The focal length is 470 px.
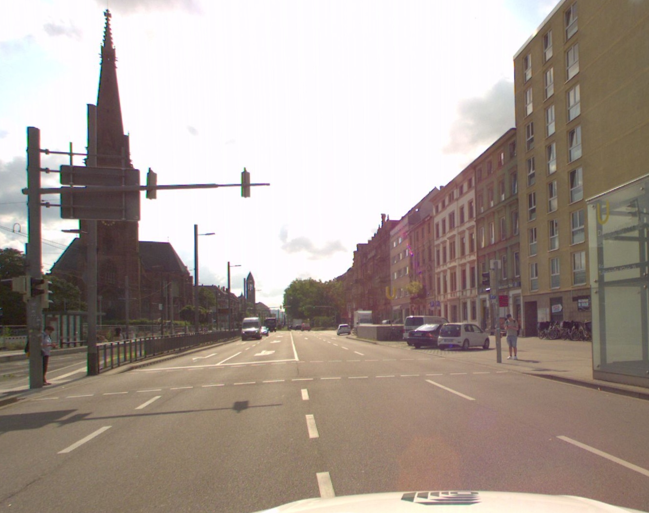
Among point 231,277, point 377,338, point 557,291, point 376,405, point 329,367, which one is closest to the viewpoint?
point 376,405

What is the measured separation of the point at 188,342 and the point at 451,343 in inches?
665

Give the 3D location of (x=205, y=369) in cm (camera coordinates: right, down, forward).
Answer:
(-390, 390, 1728)

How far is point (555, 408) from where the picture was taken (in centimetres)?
702

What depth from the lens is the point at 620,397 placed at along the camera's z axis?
25.1ft

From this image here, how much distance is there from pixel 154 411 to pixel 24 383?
9.34m

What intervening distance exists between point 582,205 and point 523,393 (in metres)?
4.90

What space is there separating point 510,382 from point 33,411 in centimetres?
970

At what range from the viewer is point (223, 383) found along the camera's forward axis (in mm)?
12454

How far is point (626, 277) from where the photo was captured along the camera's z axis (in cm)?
896

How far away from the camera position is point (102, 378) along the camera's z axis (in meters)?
16.4

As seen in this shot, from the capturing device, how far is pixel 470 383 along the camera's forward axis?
10.4m

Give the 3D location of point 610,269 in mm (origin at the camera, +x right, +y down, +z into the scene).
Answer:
(6365, 225, 9439)

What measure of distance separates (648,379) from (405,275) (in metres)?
68.9

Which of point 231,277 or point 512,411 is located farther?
point 231,277

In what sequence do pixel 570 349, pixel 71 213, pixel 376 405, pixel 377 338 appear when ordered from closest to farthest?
pixel 376 405
pixel 71 213
pixel 570 349
pixel 377 338

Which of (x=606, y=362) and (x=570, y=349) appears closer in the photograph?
(x=606, y=362)

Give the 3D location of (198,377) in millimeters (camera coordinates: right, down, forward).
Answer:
(-3475, 3505, 14572)

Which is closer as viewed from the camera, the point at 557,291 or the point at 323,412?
the point at 323,412

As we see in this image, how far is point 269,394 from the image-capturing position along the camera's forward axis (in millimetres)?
10146

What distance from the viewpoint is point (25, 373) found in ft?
68.7

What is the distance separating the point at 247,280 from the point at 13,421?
70158 millimetres

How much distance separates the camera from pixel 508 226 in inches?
1539
